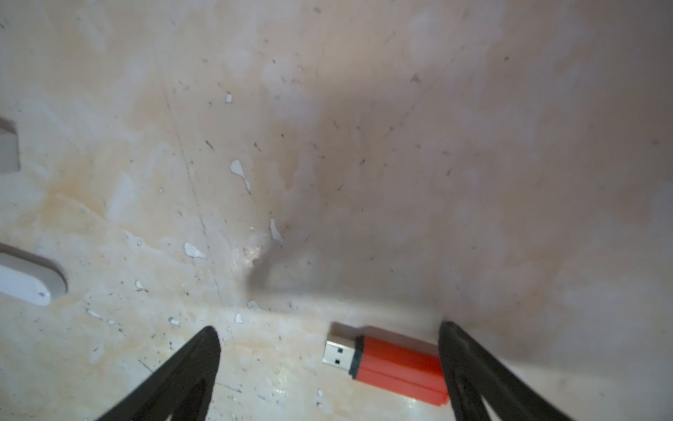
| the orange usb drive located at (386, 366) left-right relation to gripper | right |
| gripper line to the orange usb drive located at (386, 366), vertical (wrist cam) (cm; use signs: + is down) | +1.6 |
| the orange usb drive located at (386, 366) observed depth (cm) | 10.1 |
